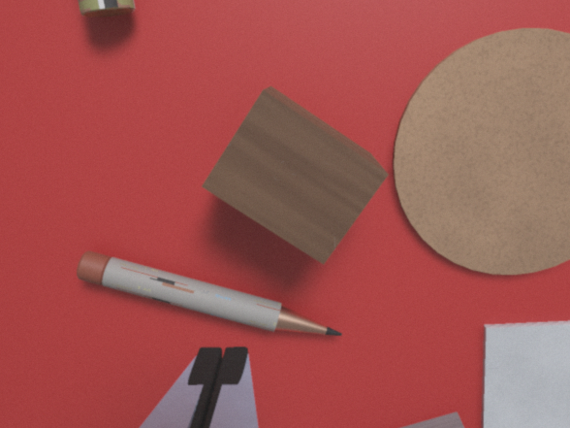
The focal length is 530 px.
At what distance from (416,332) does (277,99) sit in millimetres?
119

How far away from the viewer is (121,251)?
0.216 metres

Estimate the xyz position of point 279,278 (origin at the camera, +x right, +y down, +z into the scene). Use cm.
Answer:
(-0.2, 2.6, 21.6)

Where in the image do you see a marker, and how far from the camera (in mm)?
(195, 295), 207 mm

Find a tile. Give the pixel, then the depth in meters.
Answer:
[560, 392], 0.223 meters

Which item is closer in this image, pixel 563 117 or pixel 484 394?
pixel 563 117

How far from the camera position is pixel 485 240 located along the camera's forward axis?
205 millimetres

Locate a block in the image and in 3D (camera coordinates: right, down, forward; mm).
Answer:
[296, 175], at (3, -12, 161)

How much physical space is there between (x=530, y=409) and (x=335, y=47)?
0.170 m

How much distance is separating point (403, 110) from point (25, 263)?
16.3 cm

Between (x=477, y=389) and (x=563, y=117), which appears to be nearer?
(x=563, y=117)

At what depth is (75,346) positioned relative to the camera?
0.746 ft

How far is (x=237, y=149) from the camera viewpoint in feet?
0.524

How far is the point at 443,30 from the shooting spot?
190 mm

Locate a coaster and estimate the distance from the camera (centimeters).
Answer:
(518,150), 19.6 centimeters

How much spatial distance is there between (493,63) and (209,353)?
140 mm

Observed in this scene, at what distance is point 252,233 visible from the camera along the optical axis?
0.212 m

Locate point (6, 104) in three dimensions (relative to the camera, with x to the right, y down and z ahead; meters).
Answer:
(-0.106, -0.042, 0.201)

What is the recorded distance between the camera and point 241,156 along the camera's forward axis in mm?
160

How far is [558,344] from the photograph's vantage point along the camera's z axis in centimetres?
21.7
